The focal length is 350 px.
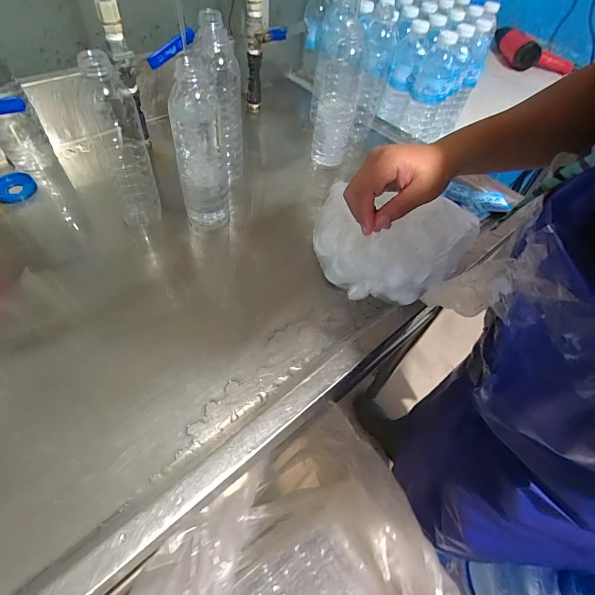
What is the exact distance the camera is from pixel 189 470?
0.31 metres

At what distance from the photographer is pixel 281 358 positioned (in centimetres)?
39.3

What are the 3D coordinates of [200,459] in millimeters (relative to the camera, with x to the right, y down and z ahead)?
(-90, 149, 322)

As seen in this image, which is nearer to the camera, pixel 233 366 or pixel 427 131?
pixel 233 366

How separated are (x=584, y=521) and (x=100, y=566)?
474mm

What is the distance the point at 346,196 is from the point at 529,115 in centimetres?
21.5

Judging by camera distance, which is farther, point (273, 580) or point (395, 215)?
point (273, 580)

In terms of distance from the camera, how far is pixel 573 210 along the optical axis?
0.851ft

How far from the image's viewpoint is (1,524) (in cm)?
28.3

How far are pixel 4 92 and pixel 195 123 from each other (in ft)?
1.05

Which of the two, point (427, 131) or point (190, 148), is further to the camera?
point (427, 131)

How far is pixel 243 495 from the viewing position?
1.442 ft

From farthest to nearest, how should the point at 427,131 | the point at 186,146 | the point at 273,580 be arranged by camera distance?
the point at 427,131 > the point at 273,580 > the point at 186,146

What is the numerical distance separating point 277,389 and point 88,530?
0.20 meters

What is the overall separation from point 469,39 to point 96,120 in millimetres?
680

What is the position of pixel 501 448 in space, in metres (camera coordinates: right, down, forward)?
(0.258, 0.191, 0.458)

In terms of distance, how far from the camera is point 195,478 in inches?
12.23

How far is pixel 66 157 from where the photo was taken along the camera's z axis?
1.827 feet

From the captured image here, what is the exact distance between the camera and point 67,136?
1.880ft

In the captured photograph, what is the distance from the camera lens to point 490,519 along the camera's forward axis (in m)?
0.50

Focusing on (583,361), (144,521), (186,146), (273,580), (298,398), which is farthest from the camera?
(273,580)

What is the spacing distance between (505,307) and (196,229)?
1.276 feet

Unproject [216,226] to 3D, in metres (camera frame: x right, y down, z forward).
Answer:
(-0.118, -0.103, 0.495)
